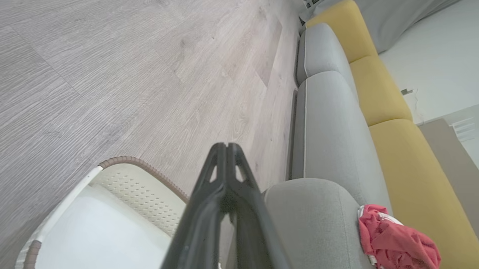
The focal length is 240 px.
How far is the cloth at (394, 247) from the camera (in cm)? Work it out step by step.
Real span ≈ 13.0 cm
Edge pixels: (370, 259), (423, 234)
Span in the image = √((423 - 370)² + (259 - 234)²) = 59 px
Distance = focal length · real span / span in the image = 240 · 13.0 / 59 = 52.9 cm
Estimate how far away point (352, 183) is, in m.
0.949
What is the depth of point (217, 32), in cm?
119.0
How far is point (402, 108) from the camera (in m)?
1.959
